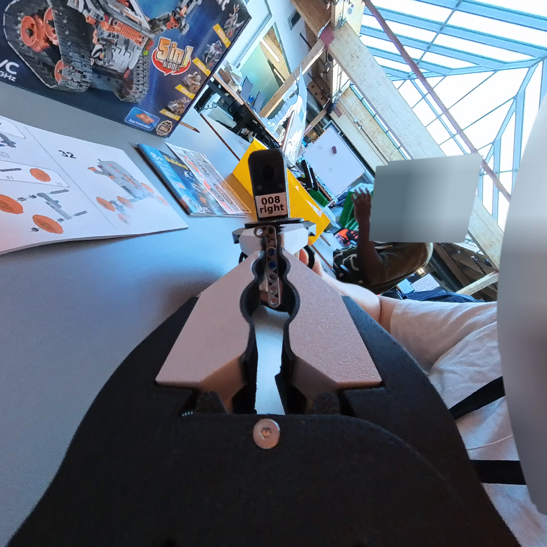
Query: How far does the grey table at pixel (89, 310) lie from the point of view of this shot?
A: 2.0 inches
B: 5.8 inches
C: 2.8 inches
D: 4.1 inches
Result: B
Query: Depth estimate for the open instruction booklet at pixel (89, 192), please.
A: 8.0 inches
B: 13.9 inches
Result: A
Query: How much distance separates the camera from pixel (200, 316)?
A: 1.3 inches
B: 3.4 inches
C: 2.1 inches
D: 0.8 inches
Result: B
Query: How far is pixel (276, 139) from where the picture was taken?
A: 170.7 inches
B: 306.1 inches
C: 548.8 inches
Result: A
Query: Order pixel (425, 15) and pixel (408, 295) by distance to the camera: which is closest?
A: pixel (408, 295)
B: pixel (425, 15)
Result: A
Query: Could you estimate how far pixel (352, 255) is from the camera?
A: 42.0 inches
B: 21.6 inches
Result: A
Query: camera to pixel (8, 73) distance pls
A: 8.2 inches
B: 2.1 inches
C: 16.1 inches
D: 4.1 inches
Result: A
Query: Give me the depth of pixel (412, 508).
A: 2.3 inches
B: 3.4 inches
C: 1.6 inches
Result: C
